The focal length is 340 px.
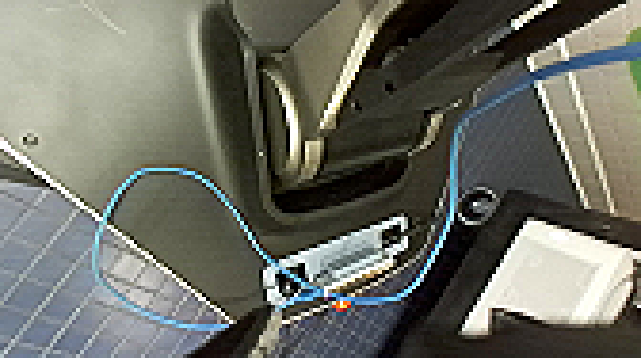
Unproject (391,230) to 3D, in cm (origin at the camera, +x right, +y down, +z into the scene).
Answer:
(10.6, 5.9, 48.1)

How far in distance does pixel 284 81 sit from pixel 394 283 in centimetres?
88.1

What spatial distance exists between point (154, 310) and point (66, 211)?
25.6 centimetres

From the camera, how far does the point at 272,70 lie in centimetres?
30.3

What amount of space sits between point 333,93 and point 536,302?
854 millimetres

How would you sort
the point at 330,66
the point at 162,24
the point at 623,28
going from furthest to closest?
1. the point at 623,28
2. the point at 162,24
3. the point at 330,66

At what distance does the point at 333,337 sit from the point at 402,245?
601 mm

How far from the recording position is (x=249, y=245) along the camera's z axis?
1.230ft

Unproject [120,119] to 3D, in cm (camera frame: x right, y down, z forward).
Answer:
(-17.0, -6.0, 29.6)

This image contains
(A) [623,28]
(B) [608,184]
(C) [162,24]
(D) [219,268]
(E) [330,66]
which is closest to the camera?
(E) [330,66]

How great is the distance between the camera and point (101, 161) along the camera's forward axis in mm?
292

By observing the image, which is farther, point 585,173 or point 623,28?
point 585,173

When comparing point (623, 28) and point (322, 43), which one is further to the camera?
point (623, 28)

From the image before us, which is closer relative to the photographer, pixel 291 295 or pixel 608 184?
pixel 291 295

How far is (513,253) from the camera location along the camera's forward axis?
0.92m

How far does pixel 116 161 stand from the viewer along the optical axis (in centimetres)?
29.7

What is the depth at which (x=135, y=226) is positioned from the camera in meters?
0.31

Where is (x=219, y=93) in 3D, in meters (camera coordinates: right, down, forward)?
(-0.092, -0.091, 0.326)

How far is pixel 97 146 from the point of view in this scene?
0.950 ft

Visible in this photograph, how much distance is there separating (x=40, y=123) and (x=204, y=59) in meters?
0.14

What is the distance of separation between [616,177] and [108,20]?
185.0 centimetres

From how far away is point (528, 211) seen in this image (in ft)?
3.11

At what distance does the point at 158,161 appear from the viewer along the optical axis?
31.5cm
